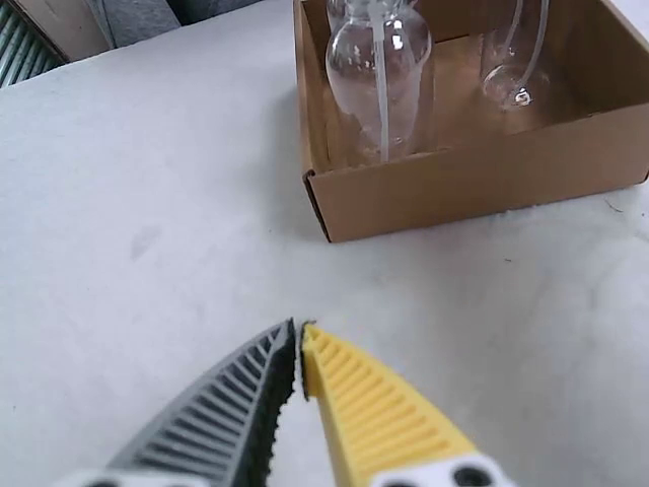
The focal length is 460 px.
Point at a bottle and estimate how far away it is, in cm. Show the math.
Position in the image: (379, 50)
Endpoints: (326, 68), (419, 87)
Size in pixels = √((419 - 326)² + (87 - 68)²) = 95 px
Real size ≈ 4.1 cm
Depth = focal length · real size / size in pixels = 460 · 4.1 / 95 = 19.9 cm
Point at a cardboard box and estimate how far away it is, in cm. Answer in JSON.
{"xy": [488, 162], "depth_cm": 22.0}
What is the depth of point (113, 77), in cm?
41.6
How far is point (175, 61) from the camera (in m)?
0.410
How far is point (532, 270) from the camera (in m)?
0.228
